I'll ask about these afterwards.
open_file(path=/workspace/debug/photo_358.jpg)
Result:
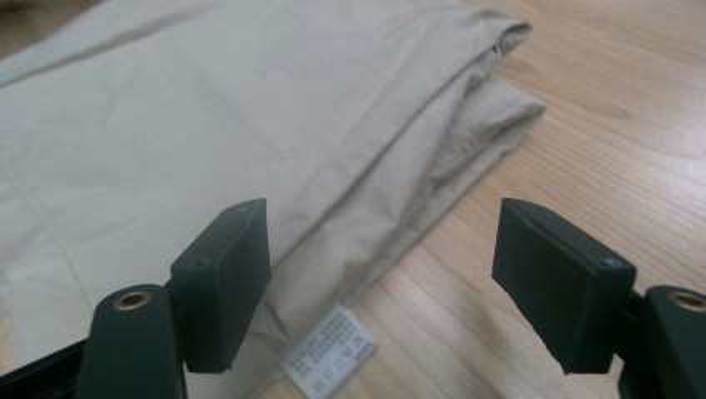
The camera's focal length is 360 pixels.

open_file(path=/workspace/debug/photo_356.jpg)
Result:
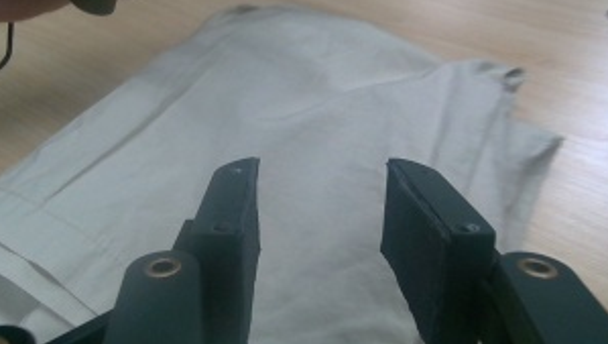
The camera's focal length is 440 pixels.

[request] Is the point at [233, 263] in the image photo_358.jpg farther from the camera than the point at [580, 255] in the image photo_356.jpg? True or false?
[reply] false
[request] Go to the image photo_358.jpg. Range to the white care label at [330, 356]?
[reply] about 11.0cm
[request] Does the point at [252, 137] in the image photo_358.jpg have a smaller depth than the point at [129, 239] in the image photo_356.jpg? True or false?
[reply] true
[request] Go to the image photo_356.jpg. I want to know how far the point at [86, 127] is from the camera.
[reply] about 24.1cm
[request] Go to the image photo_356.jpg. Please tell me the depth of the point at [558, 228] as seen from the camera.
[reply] about 19.6cm
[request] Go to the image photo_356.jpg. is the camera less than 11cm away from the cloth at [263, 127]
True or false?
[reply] false
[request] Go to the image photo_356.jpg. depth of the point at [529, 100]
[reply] about 26.3cm
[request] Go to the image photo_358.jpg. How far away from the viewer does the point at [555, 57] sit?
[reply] about 18.5cm
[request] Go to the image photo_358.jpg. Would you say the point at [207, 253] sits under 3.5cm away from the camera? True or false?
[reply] false
